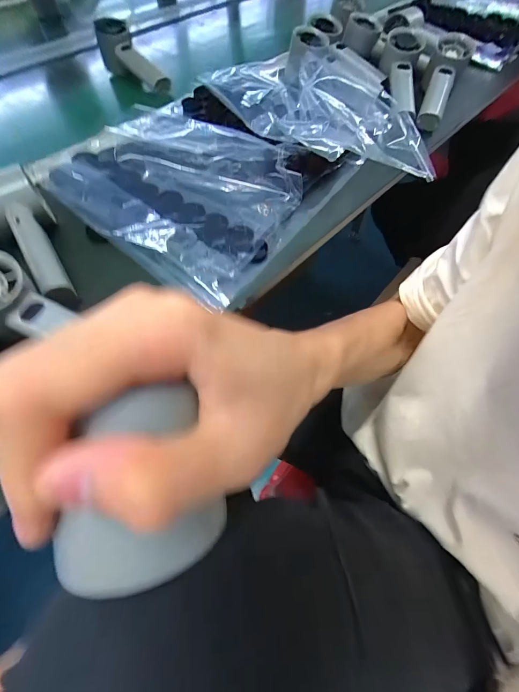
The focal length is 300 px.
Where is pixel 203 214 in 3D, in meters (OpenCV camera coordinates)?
(-0.061, -0.144, 0.333)

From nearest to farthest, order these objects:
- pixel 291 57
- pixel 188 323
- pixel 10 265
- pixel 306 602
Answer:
pixel 188 323 < pixel 306 602 < pixel 10 265 < pixel 291 57

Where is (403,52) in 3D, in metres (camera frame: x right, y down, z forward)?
(0.221, -0.448, 0.465)

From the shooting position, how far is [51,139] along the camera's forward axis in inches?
40.60

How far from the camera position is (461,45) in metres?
0.458

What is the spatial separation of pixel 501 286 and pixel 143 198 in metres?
0.347

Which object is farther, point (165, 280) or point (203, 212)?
point (203, 212)

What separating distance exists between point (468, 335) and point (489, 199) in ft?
0.338

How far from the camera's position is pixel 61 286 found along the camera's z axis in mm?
269

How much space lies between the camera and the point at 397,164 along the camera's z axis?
0.400 metres

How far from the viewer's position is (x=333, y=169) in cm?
38.7

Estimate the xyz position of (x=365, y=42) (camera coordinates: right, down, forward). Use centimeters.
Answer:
(17.4, -50.0, 50.1)

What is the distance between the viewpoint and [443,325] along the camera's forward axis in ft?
0.820

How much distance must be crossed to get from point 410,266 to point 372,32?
0.514m

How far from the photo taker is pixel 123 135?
389 mm

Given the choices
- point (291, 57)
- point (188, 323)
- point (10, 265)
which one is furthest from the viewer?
point (291, 57)

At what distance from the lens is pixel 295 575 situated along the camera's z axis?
0.158m

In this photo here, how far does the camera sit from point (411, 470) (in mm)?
287

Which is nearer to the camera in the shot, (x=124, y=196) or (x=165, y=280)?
(x=165, y=280)

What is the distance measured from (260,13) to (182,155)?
831 millimetres

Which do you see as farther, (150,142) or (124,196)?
(150,142)

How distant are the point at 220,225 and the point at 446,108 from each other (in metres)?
0.425

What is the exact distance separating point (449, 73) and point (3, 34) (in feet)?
3.537
